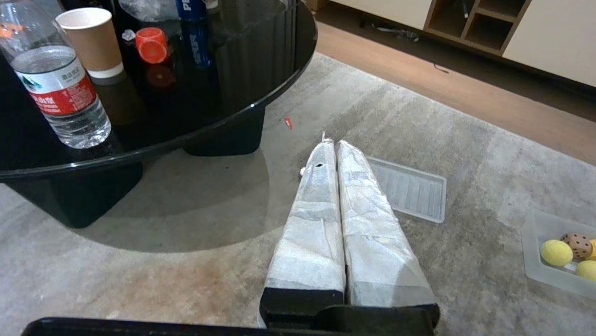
Is the spot at pixel [171, 191] further away from the camera than the spot at pixel [540, 90]? Return a boolean.
Answer:
False
What's the length of the vector from the spot at pixel [120, 183] to the spot at pixel [320, 4]?
Answer:
Approximately 1.59 m.
Does the gap between the lens and the spot at pixel [120, 183] exceed 2 m? Return a boolean.
Answer:
False
what depth is the spot at pixel [320, 4] at
Answer:
Approximately 1.93 m.
distance from the spot at pixel [496, 59] to the spot at pixel [562, 9]?
Answer:
Approximately 0.39 m.
